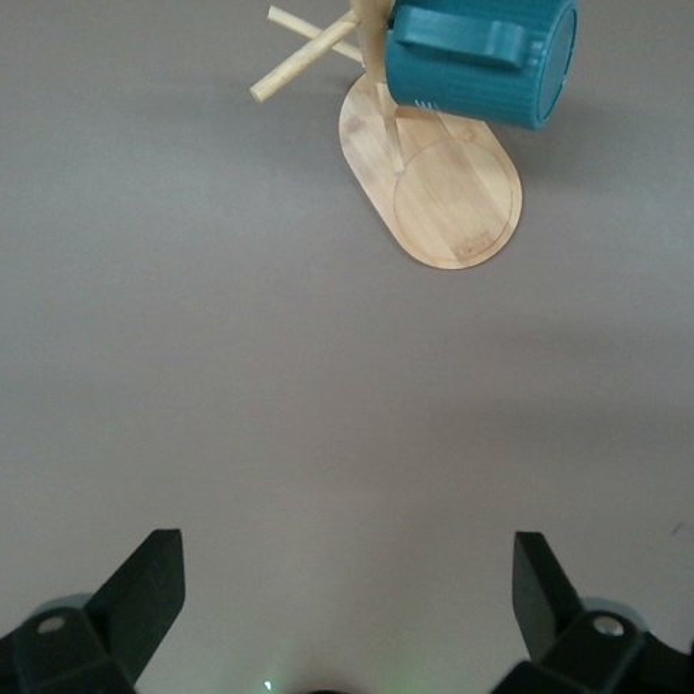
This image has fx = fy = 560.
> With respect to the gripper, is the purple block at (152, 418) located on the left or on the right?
purple block not visible
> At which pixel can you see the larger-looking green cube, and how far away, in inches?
larger-looking green cube not visible
